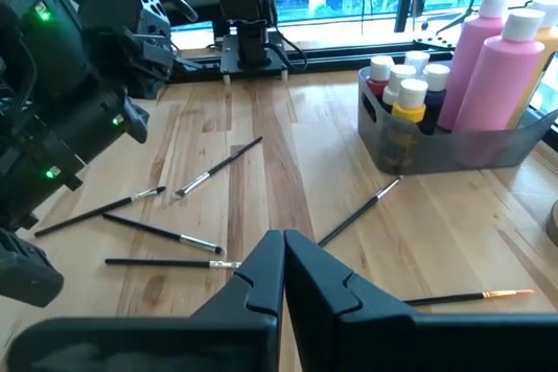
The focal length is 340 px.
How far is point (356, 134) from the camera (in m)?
0.472
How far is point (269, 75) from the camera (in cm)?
63.0
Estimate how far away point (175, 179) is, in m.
0.422
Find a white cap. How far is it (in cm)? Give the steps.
Position in the image: (524, 22)
Endpoints: (506, 23), (538, 27)
Size in the image = √((538 − 506)² + (27 − 23)²) = 32 px
Real size ≈ 3.0 cm
Distance = focal length × real size ÷ size in the image = 340 × 3.0 ÷ 32 = 31.9 cm
